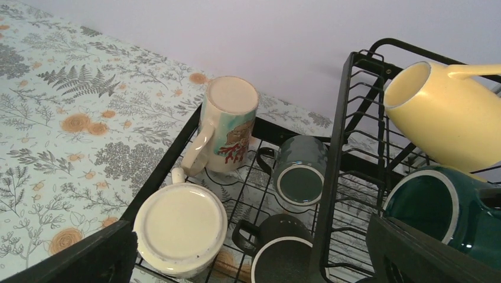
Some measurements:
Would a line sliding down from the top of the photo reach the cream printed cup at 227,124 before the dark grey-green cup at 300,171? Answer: Yes
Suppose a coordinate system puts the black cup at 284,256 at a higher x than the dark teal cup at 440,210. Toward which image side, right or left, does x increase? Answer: Left
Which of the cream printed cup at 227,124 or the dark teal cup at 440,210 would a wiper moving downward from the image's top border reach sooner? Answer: The cream printed cup
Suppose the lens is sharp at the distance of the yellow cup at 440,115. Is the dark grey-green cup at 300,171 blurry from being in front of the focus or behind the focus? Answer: Behind the focus
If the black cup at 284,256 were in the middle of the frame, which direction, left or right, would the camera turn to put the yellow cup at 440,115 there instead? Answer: Right
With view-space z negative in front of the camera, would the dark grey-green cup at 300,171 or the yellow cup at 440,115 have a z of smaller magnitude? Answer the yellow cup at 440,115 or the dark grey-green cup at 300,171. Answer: The yellow cup
